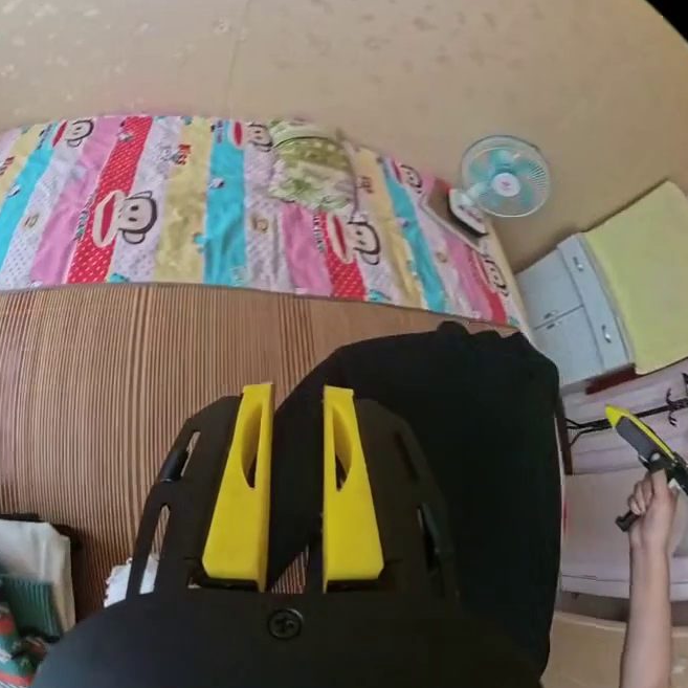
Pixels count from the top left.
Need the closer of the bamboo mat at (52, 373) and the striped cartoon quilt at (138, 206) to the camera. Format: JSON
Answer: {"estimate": "bamboo mat"}
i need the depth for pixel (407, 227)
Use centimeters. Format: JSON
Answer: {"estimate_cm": 107.4}
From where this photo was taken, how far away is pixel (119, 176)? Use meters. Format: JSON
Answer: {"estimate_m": 0.642}
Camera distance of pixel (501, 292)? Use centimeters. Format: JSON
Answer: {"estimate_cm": 118.2}
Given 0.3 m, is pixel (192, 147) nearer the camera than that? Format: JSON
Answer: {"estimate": false}
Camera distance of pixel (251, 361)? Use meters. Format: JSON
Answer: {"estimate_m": 0.611}
